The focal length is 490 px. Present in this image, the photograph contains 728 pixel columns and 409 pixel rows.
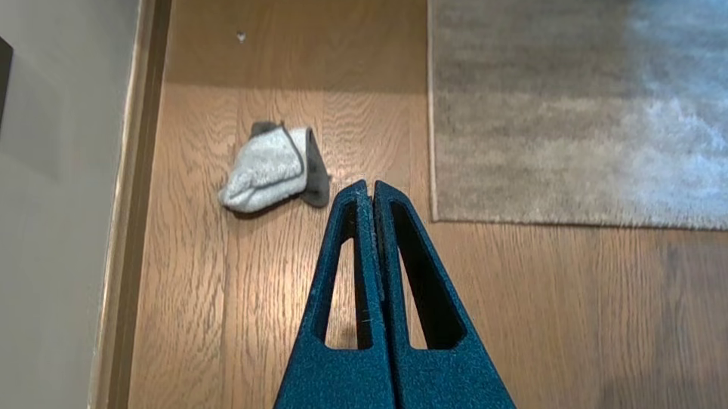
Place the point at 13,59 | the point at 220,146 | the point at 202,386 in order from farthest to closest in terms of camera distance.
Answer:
the point at 220,146, the point at 202,386, the point at 13,59

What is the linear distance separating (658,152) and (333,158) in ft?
1.56

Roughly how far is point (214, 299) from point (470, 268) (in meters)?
0.36

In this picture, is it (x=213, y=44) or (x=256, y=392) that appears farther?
(x=213, y=44)

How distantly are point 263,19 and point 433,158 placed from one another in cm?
33.8

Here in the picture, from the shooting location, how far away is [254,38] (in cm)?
75.2

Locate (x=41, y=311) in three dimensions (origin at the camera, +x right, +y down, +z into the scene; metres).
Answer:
(-0.307, 0.102, 0.442)

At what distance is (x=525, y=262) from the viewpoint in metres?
0.70

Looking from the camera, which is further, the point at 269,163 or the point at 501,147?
the point at 501,147

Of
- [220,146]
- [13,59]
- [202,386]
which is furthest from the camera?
[220,146]

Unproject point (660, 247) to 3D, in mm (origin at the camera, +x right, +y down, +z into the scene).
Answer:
(418, 62, 725)

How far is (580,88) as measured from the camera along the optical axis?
764 millimetres

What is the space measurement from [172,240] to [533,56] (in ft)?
1.96

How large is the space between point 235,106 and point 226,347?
0.35 m

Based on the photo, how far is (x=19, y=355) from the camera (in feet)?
1.34

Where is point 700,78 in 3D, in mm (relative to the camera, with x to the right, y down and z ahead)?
(505, -190, 787)

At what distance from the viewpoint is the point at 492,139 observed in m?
0.73

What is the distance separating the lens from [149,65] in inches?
26.90

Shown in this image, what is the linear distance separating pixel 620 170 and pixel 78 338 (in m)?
0.74

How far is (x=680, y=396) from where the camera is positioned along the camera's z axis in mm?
677

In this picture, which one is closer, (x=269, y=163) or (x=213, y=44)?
(x=269, y=163)

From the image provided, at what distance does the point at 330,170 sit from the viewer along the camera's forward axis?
71.4 cm

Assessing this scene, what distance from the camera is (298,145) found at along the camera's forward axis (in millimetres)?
668
